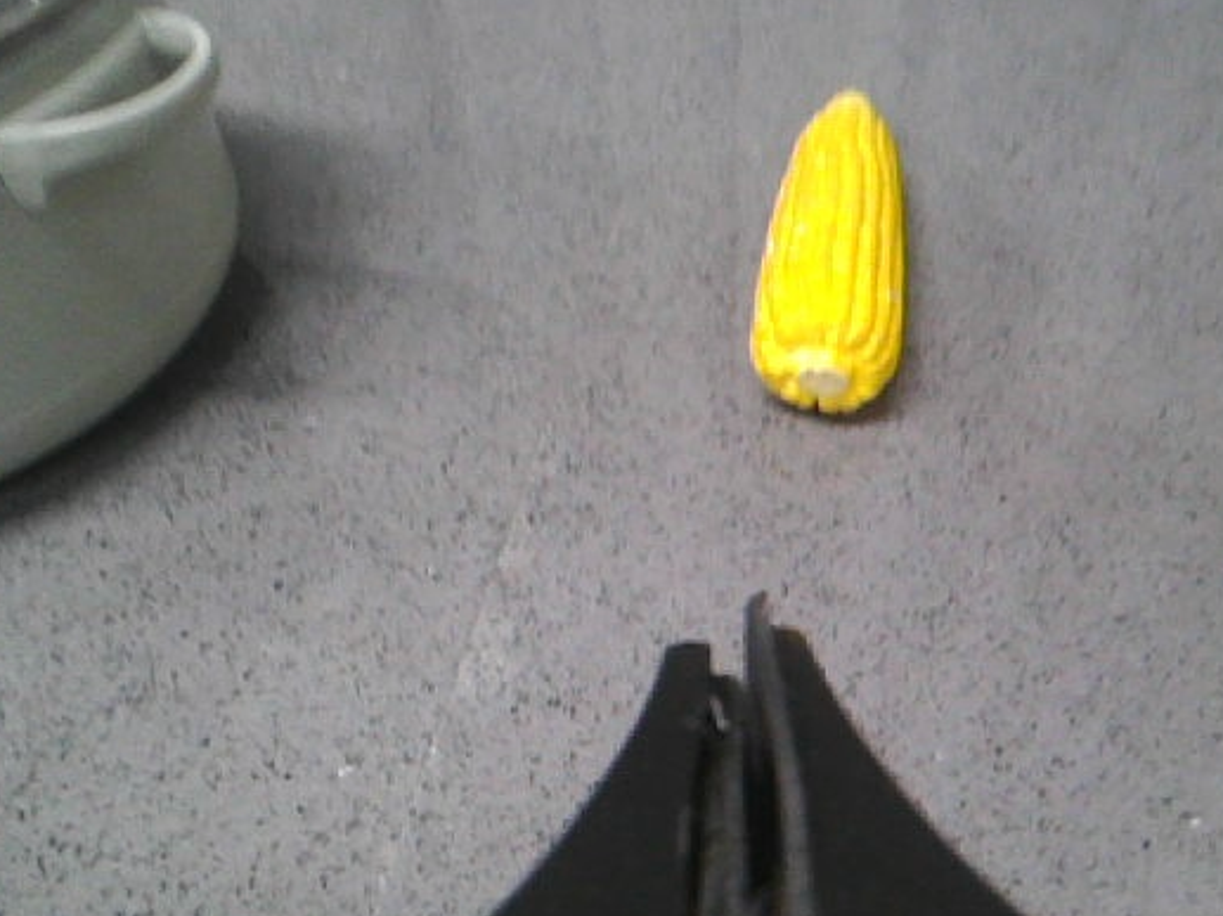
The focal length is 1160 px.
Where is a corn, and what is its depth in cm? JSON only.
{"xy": [826, 334], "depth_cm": 38.0}
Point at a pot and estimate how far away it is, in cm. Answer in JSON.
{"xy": [100, 181], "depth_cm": 33.7}
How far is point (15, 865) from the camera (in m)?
0.292
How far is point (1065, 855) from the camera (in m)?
0.297
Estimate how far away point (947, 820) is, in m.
0.303
